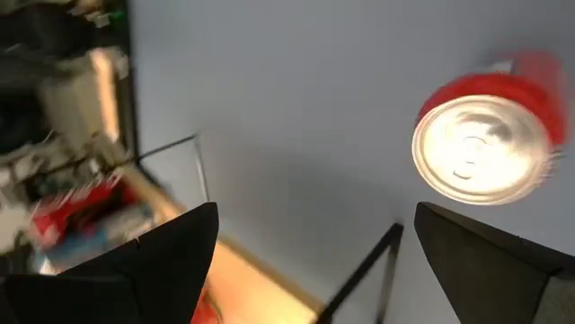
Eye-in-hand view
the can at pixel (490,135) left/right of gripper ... right
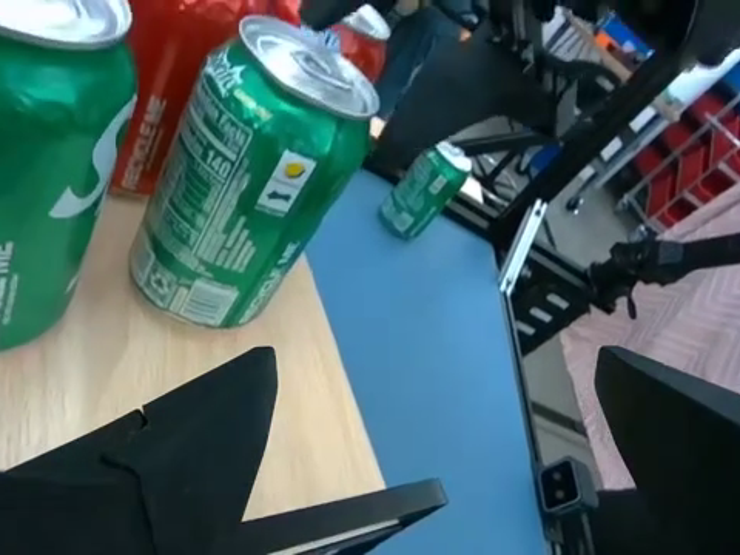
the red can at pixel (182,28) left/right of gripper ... left
